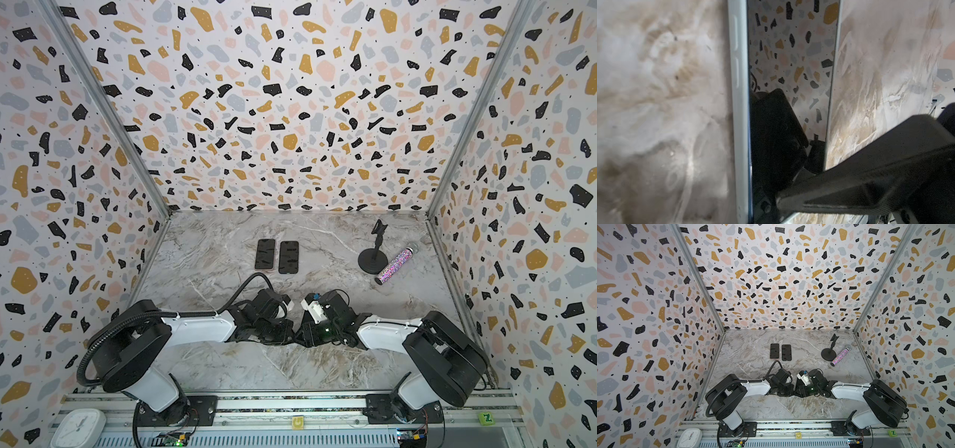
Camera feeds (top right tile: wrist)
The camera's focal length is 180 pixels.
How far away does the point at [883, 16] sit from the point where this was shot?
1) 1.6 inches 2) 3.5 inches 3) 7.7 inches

3

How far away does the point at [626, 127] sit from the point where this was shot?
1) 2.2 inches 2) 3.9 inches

1

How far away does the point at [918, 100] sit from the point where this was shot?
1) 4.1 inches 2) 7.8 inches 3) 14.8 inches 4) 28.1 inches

3

